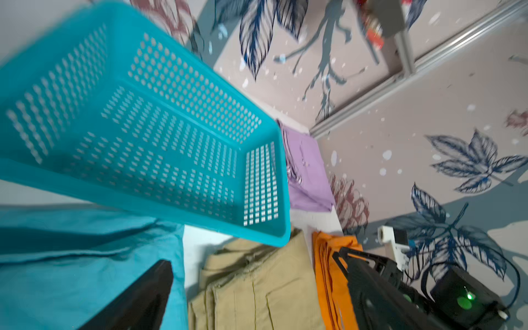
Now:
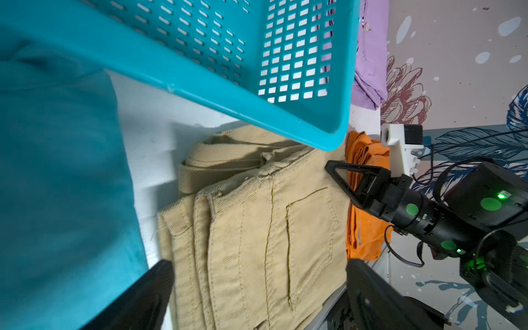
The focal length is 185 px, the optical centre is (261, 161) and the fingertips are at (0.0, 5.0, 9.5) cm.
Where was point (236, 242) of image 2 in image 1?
[233, 324]
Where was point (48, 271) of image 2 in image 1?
out of view
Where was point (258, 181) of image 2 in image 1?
[242, 276]
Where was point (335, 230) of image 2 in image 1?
[312, 317]
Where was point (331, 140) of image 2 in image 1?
[281, 240]
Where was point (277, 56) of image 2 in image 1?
[252, 198]
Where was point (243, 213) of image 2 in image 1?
[234, 300]
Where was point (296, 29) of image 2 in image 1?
[260, 180]
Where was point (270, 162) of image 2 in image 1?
[251, 262]
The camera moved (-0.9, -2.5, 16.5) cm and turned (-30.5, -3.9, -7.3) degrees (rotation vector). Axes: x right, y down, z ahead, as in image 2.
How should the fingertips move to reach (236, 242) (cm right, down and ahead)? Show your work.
Match in image 1: (233, 324)
Lens distortion: small, but non-square pixels can throw off triangulation
Depth ~ 18.6 cm
Right of the camera ~ -2.5 cm
Down from the camera ~ 7.6 cm
Offset = (right, down, depth) - fingertips = (-2.5, 7.6, 18.6) - (0.0, 5.0, 9.5) = (-2.5, 2.6, 9.1) cm
Would closing now pinch that exact spot? no
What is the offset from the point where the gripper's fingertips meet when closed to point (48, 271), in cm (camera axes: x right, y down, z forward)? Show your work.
Match in image 1: out of view, so can't triangulate
Depth ~ 11.5 cm
Right of the camera ~ -13.3 cm
Down from the camera ~ 6.4 cm
Offset = (right, down, depth) - fingertips = (-13.3, 6.4, 11.5) - (0.0, 5.0, 9.5) = (-13.3, 1.4, 2.0) cm
Would closing now pinch that exact spot? no
